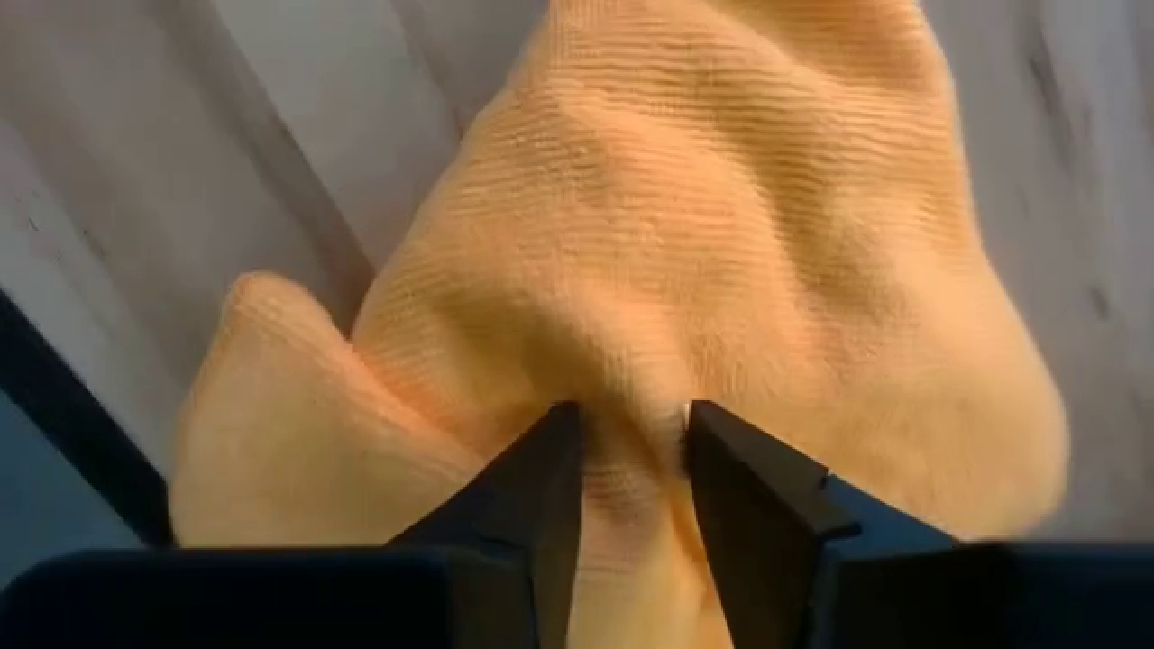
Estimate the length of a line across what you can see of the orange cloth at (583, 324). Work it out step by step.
Real size ≈ 17.7 cm
Opposite edges: (222, 324), (1021, 324)
Apparent size = 1021 − 222 = 799 px
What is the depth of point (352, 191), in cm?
15.0
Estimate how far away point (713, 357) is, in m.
0.114
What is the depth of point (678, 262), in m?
0.108
